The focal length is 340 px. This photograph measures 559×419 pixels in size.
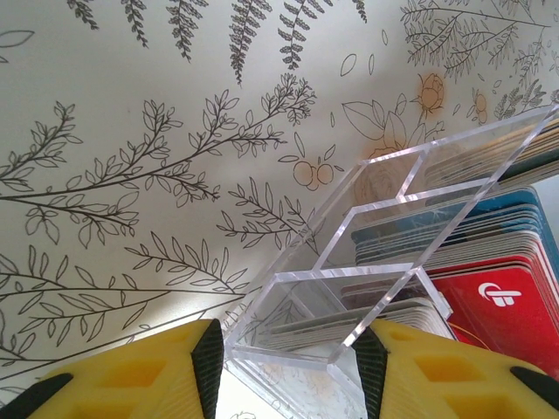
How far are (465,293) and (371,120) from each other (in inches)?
3.21

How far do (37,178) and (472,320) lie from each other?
12.8cm

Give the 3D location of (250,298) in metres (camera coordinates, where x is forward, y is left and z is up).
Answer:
(0.120, 0.011, -0.031)

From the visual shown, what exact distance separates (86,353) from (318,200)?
91 millimetres

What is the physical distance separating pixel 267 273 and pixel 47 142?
7.7 cm

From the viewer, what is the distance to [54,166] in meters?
0.088

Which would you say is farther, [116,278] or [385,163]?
[385,163]

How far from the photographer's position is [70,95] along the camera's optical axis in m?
0.089

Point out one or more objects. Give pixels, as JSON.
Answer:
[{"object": "clear acrylic rack", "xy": [349, 253]}]

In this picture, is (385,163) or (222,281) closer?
(222,281)

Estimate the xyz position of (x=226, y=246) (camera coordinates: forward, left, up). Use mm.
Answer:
(114, 19, -12)

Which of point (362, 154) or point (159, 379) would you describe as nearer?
point (159, 379)

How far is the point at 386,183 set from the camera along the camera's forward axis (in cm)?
12.6

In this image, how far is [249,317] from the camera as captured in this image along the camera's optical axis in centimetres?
11.9

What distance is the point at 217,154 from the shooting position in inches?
4.36

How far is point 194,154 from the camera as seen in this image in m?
0.107

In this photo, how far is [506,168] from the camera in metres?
0.095

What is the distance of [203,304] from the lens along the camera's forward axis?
0.111m
